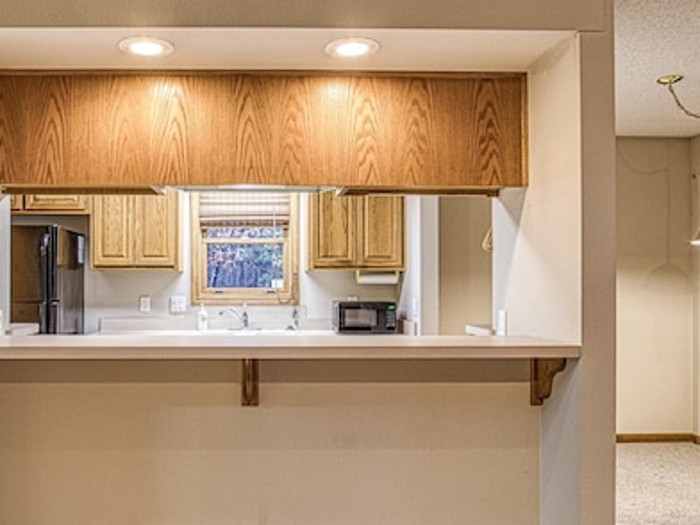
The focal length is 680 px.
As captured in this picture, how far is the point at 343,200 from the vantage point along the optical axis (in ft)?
16.3

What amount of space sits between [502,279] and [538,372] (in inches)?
23.1

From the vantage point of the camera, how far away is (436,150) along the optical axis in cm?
268

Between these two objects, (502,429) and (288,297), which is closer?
(502,429)

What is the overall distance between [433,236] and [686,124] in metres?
2.08

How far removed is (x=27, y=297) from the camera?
3.92 meters

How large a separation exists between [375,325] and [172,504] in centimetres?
245

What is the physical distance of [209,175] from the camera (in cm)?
257

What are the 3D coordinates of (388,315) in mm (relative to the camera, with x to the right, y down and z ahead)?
(255, 365, 4751)

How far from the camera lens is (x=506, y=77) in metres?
2.73

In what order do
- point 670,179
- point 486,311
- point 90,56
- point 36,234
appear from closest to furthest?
point 90,56
point 36,234
point 486,311
point 670,179

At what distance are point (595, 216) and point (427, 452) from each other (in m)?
1.04

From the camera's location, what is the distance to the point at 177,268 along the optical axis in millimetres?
5012

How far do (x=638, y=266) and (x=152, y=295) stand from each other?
3820 mm

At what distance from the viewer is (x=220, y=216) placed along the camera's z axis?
5.20 m

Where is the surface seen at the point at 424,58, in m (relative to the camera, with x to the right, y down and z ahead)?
(0.26, -0.74, 2.54)

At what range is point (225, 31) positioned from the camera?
2.24 metres

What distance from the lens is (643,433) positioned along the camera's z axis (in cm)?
563

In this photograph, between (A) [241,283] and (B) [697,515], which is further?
(A) [241,283]

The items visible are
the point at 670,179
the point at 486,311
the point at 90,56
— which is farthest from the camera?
the point at 670,179

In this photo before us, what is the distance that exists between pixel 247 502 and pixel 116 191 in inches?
52.8

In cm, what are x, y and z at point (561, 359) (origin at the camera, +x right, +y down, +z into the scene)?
(72, 34, 244)

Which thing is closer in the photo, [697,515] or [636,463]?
[697,515]
